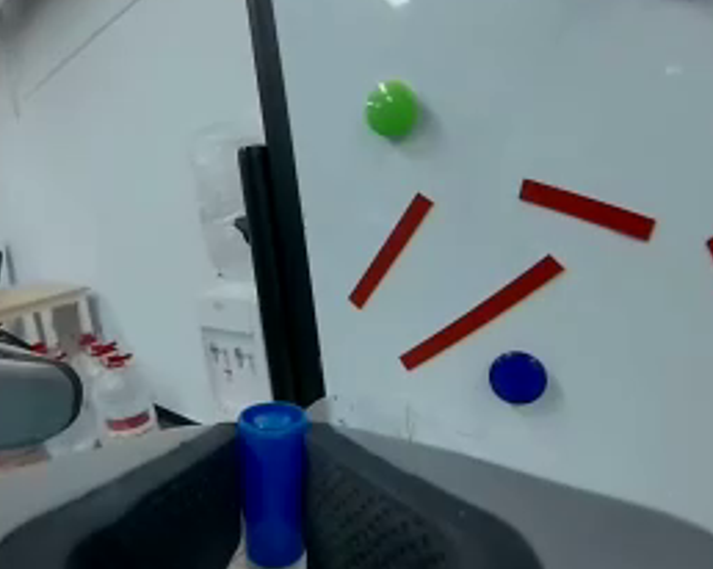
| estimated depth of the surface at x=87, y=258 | 212.7cm |
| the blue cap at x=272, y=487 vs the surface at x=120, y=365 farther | The surface at x=120, y=365 |
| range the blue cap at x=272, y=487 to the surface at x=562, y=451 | 18.0cm |
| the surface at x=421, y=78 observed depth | 20.4cm |
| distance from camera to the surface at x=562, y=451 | 22.1cm |
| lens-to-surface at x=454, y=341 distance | 23.6cm |
